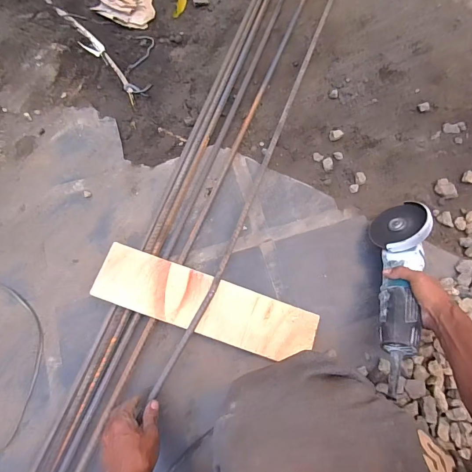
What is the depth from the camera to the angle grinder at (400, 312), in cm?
59.2
